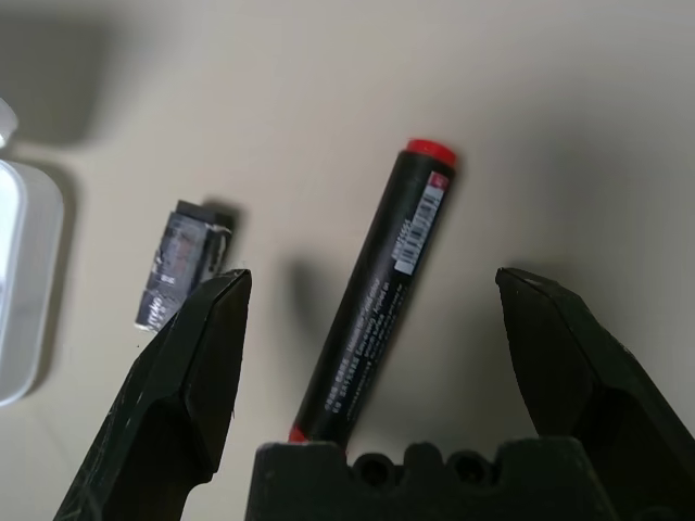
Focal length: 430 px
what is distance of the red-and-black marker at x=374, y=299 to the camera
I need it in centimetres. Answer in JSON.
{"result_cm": 12.6}
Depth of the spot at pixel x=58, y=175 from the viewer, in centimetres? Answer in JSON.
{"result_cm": 15.6}
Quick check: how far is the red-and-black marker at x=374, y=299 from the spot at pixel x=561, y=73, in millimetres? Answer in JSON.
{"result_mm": 92}
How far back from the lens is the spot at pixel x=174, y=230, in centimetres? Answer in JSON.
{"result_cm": 13.5}
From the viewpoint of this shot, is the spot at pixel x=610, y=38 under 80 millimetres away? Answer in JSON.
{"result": false}
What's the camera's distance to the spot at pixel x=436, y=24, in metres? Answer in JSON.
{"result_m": 0.139}
